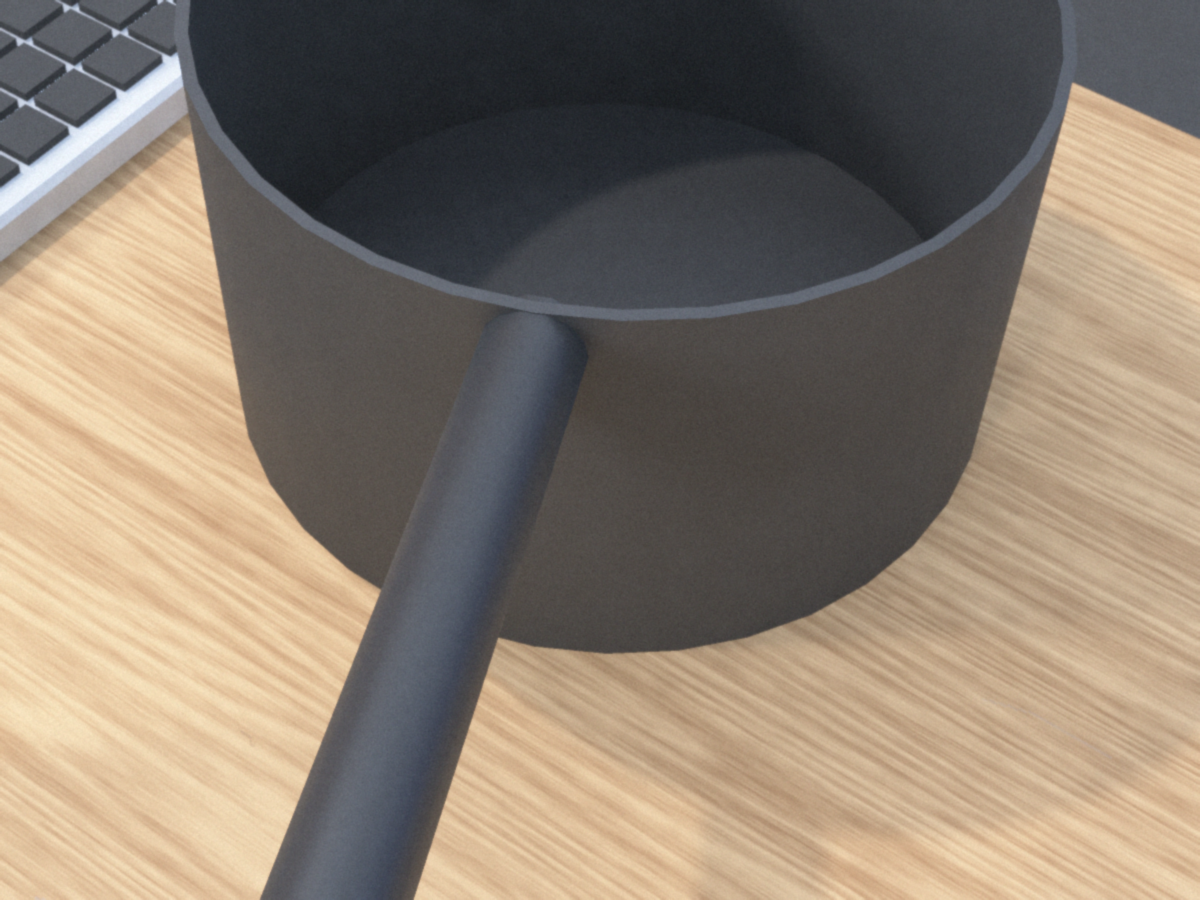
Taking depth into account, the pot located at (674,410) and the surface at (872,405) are 4.8cm apart.
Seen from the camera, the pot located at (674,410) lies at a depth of 45.7cm.
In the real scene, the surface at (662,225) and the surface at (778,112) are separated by 5.1cm, point to point.
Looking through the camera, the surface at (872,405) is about 47.9cm away.
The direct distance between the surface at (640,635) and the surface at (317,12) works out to 18.3cm.
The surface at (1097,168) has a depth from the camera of 63.9cm.
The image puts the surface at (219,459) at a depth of 56.0cm.
